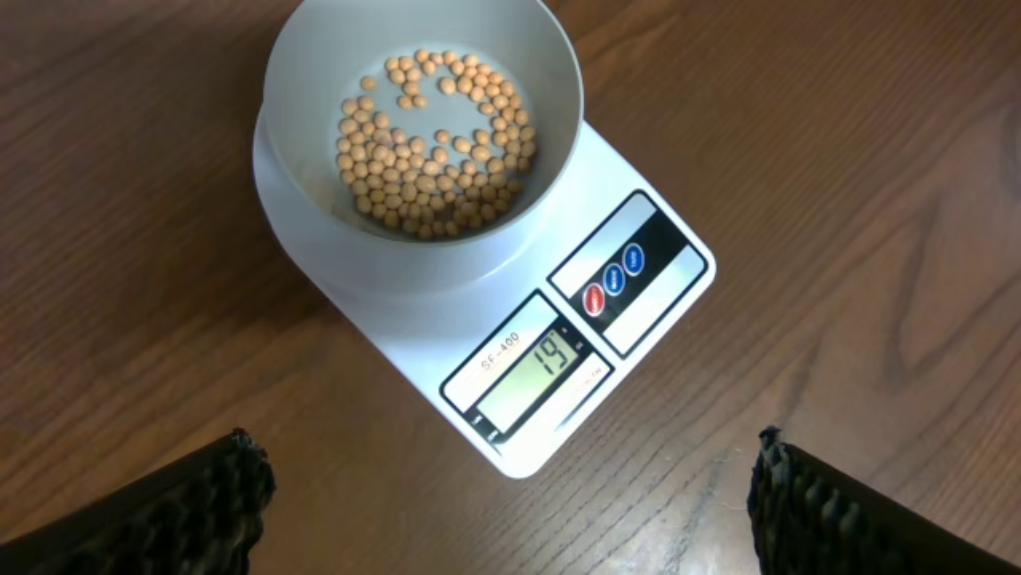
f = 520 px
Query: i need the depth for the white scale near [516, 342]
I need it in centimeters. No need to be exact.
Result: 25 cm, roughly.
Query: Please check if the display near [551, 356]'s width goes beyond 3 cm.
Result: no
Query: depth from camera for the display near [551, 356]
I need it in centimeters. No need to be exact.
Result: 25 cm.
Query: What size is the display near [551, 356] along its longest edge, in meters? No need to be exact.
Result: Maybe 0.05 m.
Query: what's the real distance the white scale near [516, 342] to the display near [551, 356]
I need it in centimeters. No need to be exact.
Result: approx 2 cm
